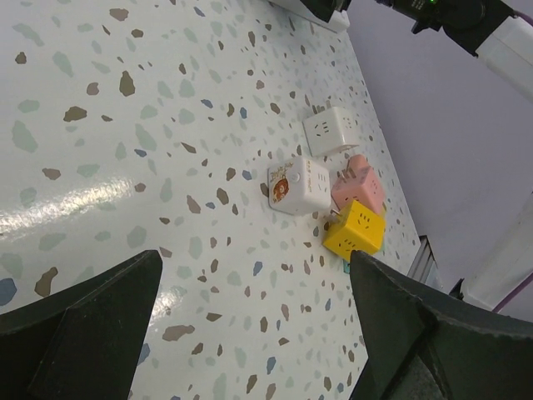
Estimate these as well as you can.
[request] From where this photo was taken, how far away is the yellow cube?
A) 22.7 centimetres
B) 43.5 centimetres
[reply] B)
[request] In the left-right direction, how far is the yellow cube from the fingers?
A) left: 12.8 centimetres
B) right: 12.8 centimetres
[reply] B)
